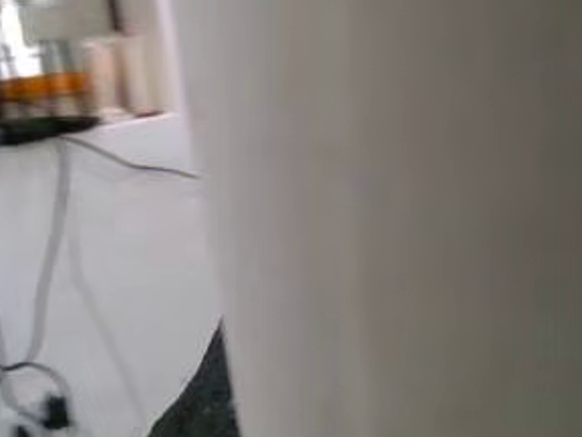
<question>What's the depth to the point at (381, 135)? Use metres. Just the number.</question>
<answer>0.046</answer>
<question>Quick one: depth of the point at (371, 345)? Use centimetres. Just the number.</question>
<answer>5.2</answer>
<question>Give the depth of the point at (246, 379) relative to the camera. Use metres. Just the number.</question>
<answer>0.063</answer>
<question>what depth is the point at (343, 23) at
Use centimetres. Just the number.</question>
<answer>4.5</answer>
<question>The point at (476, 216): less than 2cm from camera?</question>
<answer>no</answer>
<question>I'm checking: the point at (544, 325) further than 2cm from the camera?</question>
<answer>yes</answer>
